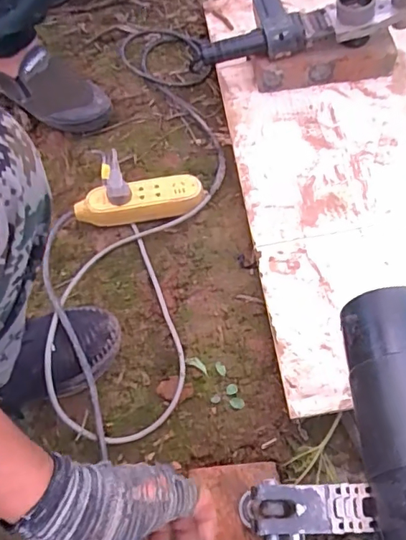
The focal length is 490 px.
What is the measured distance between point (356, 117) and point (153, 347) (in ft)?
1.620

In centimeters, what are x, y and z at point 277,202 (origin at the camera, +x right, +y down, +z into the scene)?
(11.4, -10.4, 74.3)

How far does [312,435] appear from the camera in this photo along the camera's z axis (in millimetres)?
635

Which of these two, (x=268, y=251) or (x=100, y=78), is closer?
(x=268, y=251)

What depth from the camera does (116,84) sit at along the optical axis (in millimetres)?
901

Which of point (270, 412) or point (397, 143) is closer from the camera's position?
point (270, 412)

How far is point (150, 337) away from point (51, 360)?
136mm

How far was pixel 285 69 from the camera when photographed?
0.804 m

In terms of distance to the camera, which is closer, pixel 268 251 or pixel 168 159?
pixel 268 251

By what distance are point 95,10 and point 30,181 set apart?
836mm

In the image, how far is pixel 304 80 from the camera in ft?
2.698

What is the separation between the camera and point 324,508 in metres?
0.385

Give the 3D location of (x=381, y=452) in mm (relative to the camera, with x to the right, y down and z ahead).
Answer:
(141, 144, 378)

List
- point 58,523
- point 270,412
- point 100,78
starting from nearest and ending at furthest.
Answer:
point 58,523
point 270,412
point 100,78

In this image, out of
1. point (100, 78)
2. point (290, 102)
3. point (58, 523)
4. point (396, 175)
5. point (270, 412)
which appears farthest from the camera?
point (100, 78)

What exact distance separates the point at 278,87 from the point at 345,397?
0.528 m

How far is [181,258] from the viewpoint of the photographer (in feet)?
2.483

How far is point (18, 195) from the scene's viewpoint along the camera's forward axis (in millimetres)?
338

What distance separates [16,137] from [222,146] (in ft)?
1.739

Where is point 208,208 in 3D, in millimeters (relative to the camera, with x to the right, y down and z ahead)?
(10, -98, 783)

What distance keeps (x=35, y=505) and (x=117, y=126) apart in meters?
0.683

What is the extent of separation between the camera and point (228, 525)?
583mm

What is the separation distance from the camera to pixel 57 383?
680mm
